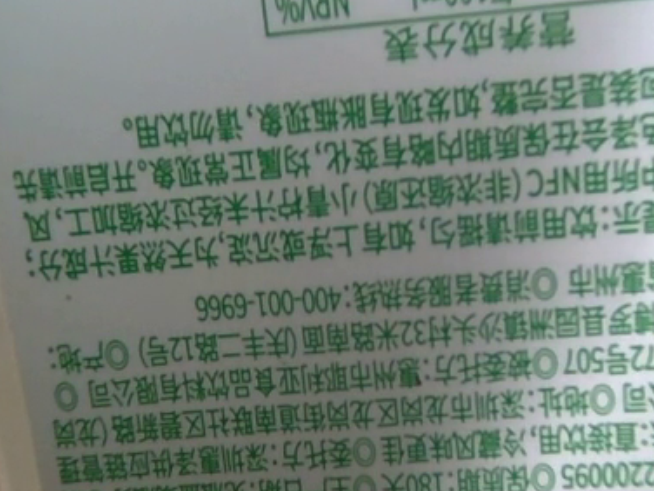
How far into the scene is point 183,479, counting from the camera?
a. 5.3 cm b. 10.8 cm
a
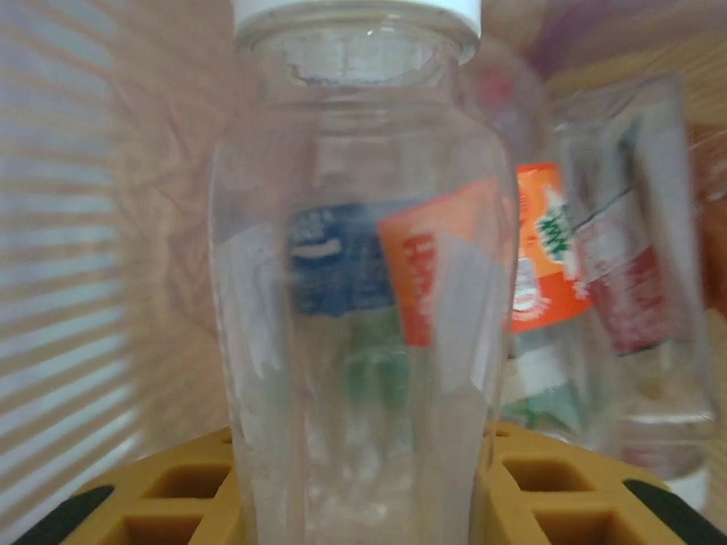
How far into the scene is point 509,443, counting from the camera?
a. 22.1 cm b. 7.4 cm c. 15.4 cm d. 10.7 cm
b
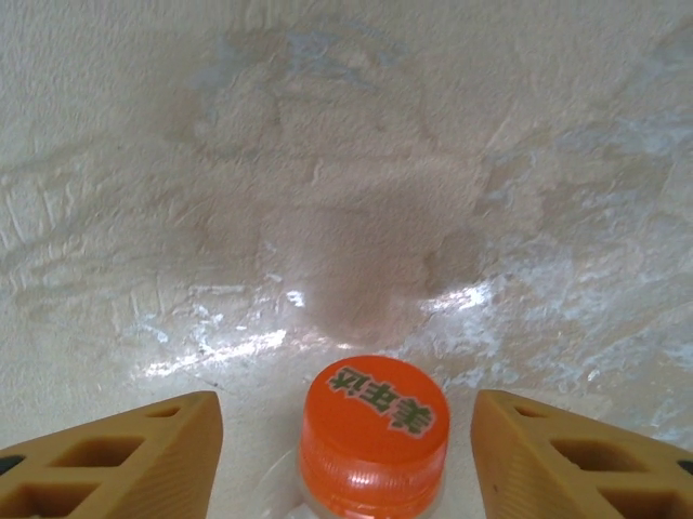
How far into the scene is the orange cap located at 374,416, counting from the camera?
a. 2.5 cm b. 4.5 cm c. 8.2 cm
c
